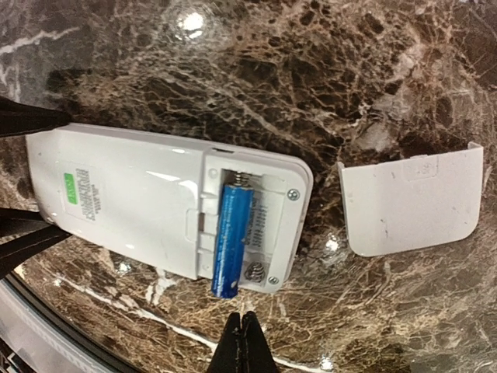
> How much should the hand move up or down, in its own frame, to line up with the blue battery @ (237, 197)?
Up 0.047 m.
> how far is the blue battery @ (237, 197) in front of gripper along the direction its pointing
0.014 m.
